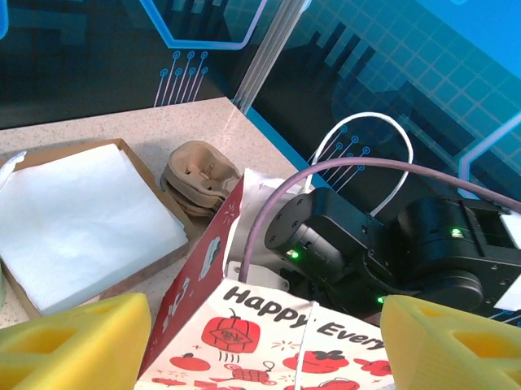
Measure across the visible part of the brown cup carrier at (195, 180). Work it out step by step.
Real size ≈ 11.3 cm
Opposite edges: (178, 203), (218, 150)
Size in pixels = √((218 − 178)² + (203 − 150)²) = 66 px
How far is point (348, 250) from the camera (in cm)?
24.4
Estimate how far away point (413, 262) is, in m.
0.225
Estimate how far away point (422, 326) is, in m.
0.071
